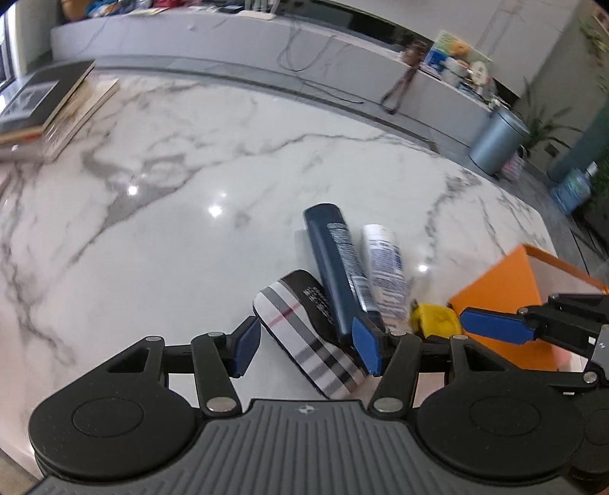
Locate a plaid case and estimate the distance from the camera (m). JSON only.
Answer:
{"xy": [301, 335], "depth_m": 0.206}

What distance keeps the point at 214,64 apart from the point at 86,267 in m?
1.569

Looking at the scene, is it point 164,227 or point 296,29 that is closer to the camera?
point 164,227

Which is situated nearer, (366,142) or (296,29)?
(366,142)

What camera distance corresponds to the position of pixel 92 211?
0.231m

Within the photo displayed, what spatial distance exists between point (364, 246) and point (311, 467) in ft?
0.791

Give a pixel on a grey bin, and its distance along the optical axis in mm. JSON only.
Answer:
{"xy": [495, 144], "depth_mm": 1298}

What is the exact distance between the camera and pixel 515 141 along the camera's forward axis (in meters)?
1.201

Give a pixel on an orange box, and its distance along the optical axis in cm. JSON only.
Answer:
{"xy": [498, 296], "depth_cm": 21.2}

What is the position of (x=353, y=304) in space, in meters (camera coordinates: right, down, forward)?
(0.035, 0.037, 0.204)

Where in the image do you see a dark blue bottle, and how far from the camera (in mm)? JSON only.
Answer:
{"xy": [334, 273], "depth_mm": 224}

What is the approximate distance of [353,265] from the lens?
0.224 metres

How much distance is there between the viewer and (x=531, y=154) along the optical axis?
1696mm

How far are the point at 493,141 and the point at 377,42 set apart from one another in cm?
91.6

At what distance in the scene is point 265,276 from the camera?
249 mm

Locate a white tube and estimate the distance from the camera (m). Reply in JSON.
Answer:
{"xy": [383, 267], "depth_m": 0.255}

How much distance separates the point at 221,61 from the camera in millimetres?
1322

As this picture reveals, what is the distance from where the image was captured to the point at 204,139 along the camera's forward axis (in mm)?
326

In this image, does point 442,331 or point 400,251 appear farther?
point 400,251

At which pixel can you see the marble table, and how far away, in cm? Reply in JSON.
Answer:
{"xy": [152, 236], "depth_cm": 23.8}

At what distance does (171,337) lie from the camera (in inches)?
7.76

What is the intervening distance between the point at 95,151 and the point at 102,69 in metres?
1.612

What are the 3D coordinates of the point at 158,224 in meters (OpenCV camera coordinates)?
(-0.141, -0.029, 0.246)
